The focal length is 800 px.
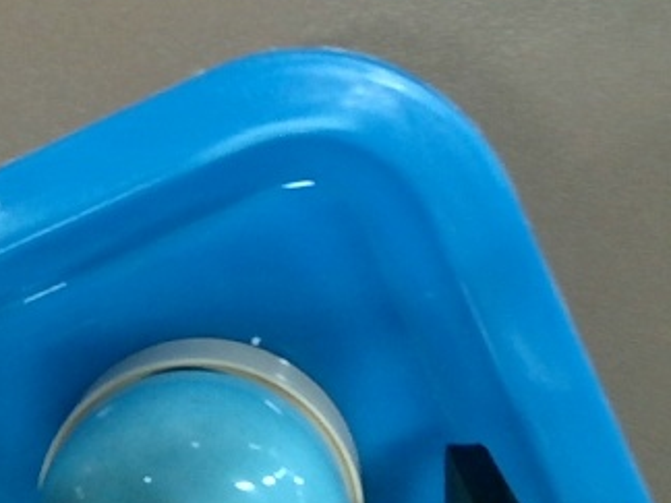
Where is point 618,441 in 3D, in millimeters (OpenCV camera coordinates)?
(47, 31, 141)

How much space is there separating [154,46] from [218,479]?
84 millimetres

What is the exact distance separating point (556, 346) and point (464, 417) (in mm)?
31

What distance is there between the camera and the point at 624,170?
16.5cm

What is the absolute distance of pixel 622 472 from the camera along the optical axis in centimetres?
14.2

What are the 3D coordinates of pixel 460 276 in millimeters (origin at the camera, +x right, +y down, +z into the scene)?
(20, 4, 136)

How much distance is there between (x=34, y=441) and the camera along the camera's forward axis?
6.58 inches

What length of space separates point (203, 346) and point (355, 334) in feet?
0.10

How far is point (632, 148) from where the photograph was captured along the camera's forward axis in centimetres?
16.5

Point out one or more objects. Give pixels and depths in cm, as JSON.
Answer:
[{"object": "blue bell", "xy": [197, 497], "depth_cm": 13.0}]

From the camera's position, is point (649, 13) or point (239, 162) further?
point (649, 13)

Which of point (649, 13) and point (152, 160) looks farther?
point (649, 13)

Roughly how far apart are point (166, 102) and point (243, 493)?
2.51 inches

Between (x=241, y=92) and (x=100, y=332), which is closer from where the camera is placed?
(x=241, y=92)

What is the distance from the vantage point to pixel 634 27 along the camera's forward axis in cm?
16.1

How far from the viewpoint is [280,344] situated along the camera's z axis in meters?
0.17

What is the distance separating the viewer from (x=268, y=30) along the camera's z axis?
158mm

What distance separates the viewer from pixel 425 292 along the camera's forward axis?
0.514 feet
